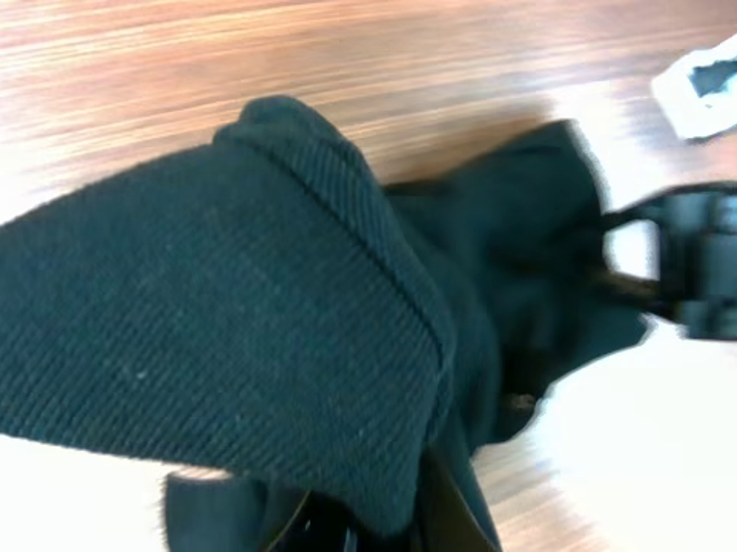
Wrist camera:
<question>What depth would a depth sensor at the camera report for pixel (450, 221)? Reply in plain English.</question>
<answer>0.252m from the camera.</answer>
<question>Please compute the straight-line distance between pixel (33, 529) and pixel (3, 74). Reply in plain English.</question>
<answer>Estimated: 0.203m.</answer>
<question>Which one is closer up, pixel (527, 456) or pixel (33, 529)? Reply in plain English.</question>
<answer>Pixel (33, 529) is the nearer one.</answer>
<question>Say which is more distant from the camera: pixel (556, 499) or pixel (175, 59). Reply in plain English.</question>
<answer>Pixel (556, 499), I'd say.</answer>
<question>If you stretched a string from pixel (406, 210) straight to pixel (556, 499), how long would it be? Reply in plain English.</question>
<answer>I'd say 0.205m.</answer>
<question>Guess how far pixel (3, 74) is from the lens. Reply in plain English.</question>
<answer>The camera is 0.223m from pixel (3, 74).</answer>
